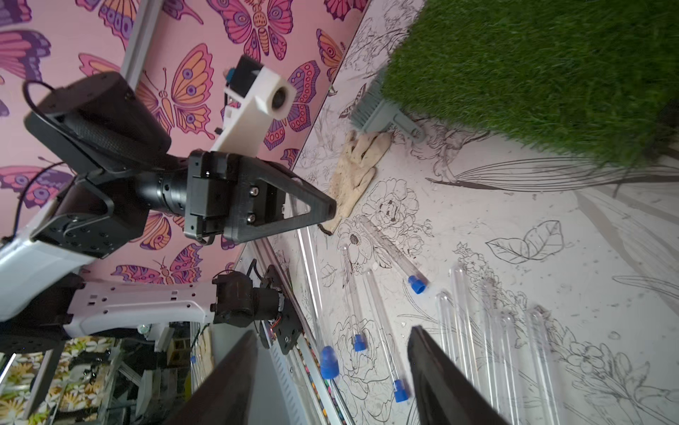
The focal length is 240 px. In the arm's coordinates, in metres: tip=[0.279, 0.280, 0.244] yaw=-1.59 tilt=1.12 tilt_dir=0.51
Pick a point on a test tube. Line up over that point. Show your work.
Test tube: at (378, 306)
Spot straight below the gripper: (501, 334)
Offset right in the image ≈ -0.154 m
Offset up in the image ≈ 0.031 m
Image right, in the arm's axes = (cos(yaw), sin(yaw)) = (cos(-1.59), sin(-1.59)) = (-0.019, -1.000)
Image up, in the arm's axes = (-sin(yaw), cos(yaw)) = (1.000, -0.019)
Move = offset right * image right + offset up * image up = -0.154 * (-0.019, -1.000) + 0.031 * (1.000, -0.019) = (0.034, 0.153) m
Goal = tip + move = (0.279, 0.280) + (0.034, 0.153) = (0.313, 0.433) m
Distance to move = sqrt(0.034^2 + 0.153^2) = 0.157 m
Lined up already (within 0.02 m)? 0.157 >= 0.02, so no
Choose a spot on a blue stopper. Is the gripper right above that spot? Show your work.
Blue stopper: at (399, 391)
Spot straight below the gripper: (501, 334)
Offset right in the image ≈ -0.122 m
Offset up in the image ≈ -0.062 m
Image right, in the arm's axes = (cos(yaw), sin(yaw)) = (cos(-1.59), sin(-1.59)) = (-0.019, -1.000)
Image up, in the arm's axes = (-sin(yaw), cos(yaw)) = (1.000, -0.019)
Move = offset right * image right + offset up * image up = -0.122 * (-0.019, -1.000) + (-0.062) * (1.000, -0.019) = (-0.060, 0.123) m
Goal = tip + move = (0.279, 0.280) + (-0.060, 0.123) = (0.219, 0.403) m
Distance to move = sqrt((-0.060)^2 + 0.123^2) = 0.137 m
Lined up (within 0.02 m)? 0.137 >= 0.02, so no
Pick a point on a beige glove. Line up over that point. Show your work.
Beige glove: at (364, 149)
Spot straight below the gripper: (501, 334)
Offset right in the image ≈ -0.146 m
Offset up in the image ≈ 0.283 m
Image right, in the arm's axes = (cos(yaw), sin(yaw)) = (cos(-1.59), sin(-1.59)) = (-0.019, -1.000)
Image up, in the arm's axes = (-sin(yaw), cos(yaw)) = (1.000, -0.019)
Move = offset right * image right + offset up * image up = -0.146 * (-0.019, -1.000) + 0.283 * (1.000, -0.019) = (0.286, 0.141) m
Goal = tip + move = (0.279, 0.280) + (0.286, 0.141) = (0.565, 0.421) m
Distance to move = sqrt(0.286^2 + 0.141^2) = 0.319 m
Lined up already (within 0.02 m)? 0.319 >= 0.02, so no
